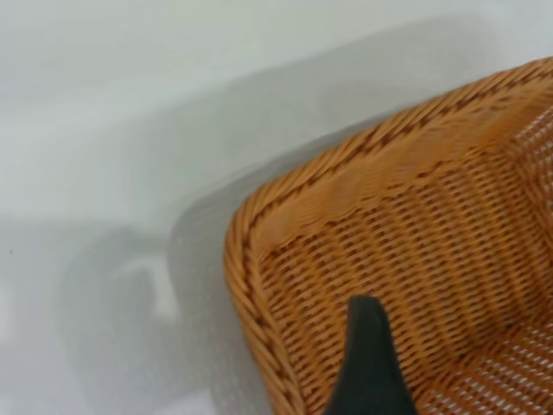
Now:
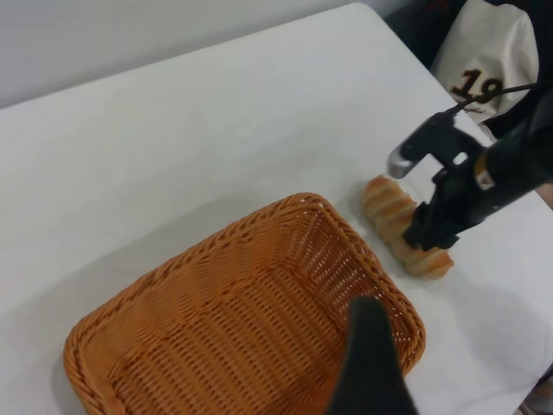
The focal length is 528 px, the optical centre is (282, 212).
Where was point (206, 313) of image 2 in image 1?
[388, 198]
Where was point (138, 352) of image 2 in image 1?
[294, 236]
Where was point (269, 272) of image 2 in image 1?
[483, 157]
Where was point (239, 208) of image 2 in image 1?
[454, 48]
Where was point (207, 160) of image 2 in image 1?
out of view
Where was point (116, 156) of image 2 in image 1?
out of view
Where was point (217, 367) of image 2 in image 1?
[394, 280]
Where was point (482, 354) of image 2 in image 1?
out of view
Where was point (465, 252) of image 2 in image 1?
out of view
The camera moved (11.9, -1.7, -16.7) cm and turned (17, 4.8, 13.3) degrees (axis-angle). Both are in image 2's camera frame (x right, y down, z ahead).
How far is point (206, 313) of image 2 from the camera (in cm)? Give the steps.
Same point in image 1: (388, 198)
Lens distortion: small
With the camera's turn undone = (388, 198) rotated by (-17, -4.8, -13.3) degrees = (358, 336)
Disparity in x = 358 - 206 = 152 px
Pixels from centre = 358 - 282 = 76 px
Depth = (focal length * move right - pixels from centre * move ahead) / disparity = (528 * 11.9 - 76 * (-16.7)) / 152 = (6283.2 - (-1269.2)) / 152 = 7552.4 / 152 = 49.7 cm
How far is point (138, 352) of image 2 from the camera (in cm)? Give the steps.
Same point in image 1: (294, 236)
Lens distortion: small
With the camera's turn undone = (294, 236) rotated by (-17, -4.8, -13.3) degrees = (274, 400)
Disparity in x = 274 - 138 = 136 px
Pixels from centre = 274 - 282 = -8 px
Depth = (focal length * move right - pixels from centre * move ahead) / disparity = (528 * 11.9 - (-8) * (-16.7)) / 136 = (6283.2 - 133.6) / 136 = 6149.6 / 136 = 45.2 cm
